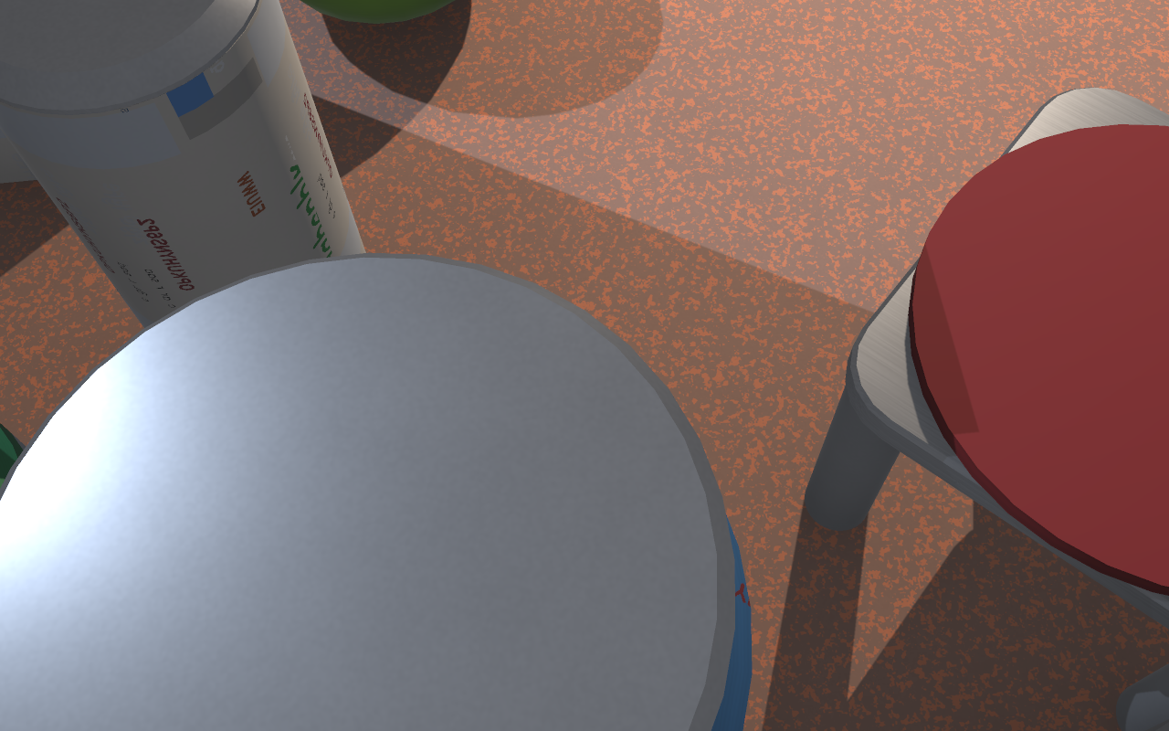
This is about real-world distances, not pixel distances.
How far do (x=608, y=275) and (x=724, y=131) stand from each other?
6.1cm

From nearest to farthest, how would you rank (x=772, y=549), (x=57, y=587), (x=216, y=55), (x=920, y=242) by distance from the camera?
(x=57, y=587)
(x=216, y=55)
(x=772, y=549)
(x=920, y=242)

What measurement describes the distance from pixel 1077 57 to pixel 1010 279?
0.157 m

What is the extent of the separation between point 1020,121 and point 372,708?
291mm

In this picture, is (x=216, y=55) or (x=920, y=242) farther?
(x=920, y=242)

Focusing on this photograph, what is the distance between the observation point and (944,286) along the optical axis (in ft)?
0.746

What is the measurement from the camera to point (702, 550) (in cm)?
11.8

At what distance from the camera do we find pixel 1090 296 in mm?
225

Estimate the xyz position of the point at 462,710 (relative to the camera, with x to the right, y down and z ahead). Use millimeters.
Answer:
(-12, 33, 111)

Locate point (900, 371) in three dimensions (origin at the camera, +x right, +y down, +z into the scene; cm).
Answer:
(6.1, 0.1, 22.3)

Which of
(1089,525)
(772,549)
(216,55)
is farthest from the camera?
(772,549)

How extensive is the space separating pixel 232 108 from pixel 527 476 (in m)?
0.104

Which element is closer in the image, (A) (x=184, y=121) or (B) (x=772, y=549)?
(A) (x=184, y=121)

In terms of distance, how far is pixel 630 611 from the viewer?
0.115 m

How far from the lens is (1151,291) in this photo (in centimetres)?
22.6

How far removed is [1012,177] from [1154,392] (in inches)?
2.11

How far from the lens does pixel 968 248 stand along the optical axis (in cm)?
23.2

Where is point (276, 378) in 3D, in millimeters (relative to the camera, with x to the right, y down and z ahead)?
(-35, 1, 128)

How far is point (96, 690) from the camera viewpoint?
11.2 centimetres

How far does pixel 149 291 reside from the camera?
22.7 cm

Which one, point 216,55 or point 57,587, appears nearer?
point 57,587

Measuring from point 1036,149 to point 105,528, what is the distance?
201 mm

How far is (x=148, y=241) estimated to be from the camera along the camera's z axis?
210mm
